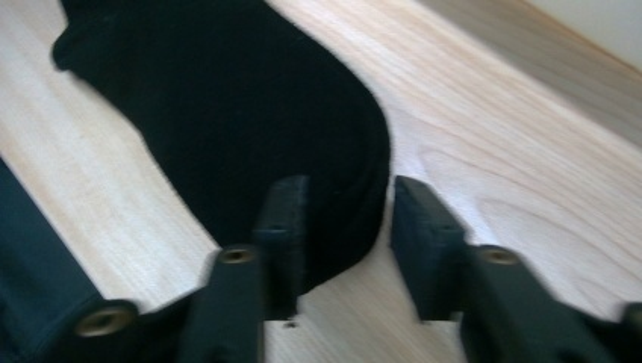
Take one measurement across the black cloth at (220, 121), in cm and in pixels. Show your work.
True size ≈ 8.2 cm
Edges: (165, 172), (310, 39)
Apparent size = √((310 − 165)² + (172 − 39)²) = 197 px
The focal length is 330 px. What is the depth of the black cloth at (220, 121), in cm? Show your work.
Distance from the camera = focal length × true size ÷ apparent size = 330 × 8.2 ÷ 197 = 13.7 cm
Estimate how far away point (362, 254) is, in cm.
11.1
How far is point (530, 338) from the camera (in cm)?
4.7
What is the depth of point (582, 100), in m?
0.123
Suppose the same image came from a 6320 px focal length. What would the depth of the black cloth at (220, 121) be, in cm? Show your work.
Distance from the camera = focal length × true size ÷ apparent size = 6320 × 8.2 ÷ 197 = 263.1 cm
